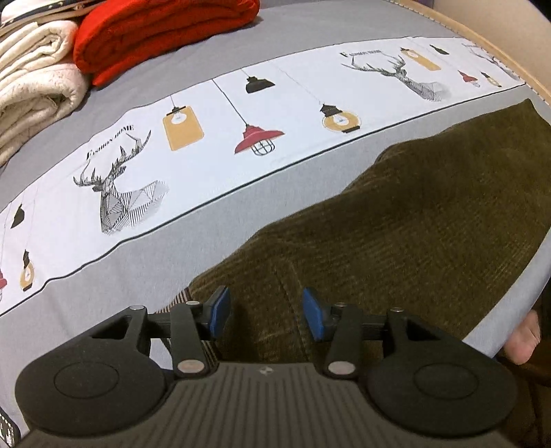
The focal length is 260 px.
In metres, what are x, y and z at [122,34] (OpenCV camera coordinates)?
(-0.400, -0.541, 0.459)

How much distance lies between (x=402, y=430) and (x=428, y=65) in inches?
28.69

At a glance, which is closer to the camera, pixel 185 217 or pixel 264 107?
pixel 185 217

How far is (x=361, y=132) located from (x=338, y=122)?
3.9 centimetres

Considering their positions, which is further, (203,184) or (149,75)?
(149,75)

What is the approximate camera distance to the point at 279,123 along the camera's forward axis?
378mm

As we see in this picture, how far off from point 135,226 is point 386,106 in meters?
0.451

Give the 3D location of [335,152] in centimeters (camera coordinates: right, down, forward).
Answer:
(9.5, -11.0, 34.0)

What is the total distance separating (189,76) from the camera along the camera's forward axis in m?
0.494

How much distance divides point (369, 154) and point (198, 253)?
0.871 ft

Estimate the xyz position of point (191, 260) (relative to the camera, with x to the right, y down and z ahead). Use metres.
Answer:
(-0.090, 0.033, 0.288)

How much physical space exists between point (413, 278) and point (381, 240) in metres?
0.048

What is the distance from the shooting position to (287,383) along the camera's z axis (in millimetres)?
57

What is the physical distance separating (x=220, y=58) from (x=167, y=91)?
16.7 centimetres

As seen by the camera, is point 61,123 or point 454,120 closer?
point 454,120

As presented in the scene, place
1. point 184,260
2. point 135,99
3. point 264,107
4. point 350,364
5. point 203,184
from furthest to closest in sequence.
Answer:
point 135,99, point 264,107, point 203,184, point 184,260, point 350,364

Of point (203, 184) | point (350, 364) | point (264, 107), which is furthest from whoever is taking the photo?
point (264, 107)

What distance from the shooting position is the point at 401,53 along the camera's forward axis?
481mm

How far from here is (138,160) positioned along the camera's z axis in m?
0.378

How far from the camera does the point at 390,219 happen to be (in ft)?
0.722

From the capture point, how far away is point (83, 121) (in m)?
0.491

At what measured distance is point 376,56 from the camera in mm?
474

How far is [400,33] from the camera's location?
1.823ft
